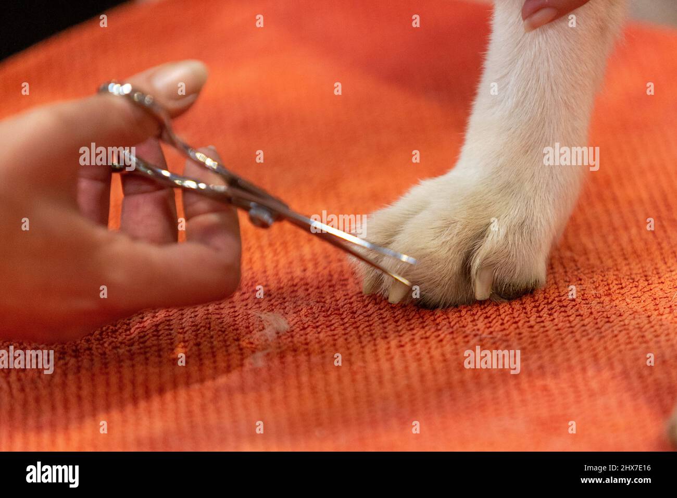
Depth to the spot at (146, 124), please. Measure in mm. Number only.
484
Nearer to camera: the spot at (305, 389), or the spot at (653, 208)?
spot at (305, 389)
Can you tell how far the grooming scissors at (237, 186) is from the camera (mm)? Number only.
491
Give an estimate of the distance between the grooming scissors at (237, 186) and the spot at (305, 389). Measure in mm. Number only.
88
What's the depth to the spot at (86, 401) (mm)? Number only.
505
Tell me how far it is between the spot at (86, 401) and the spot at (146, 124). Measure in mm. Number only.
116
